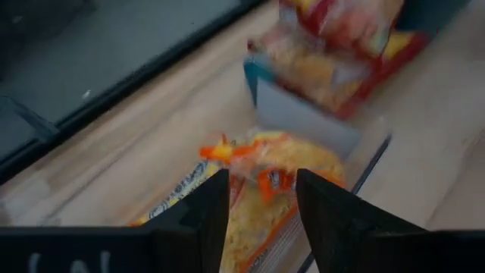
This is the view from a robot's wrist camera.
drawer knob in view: 0.
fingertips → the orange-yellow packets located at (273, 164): 7.8 cm.
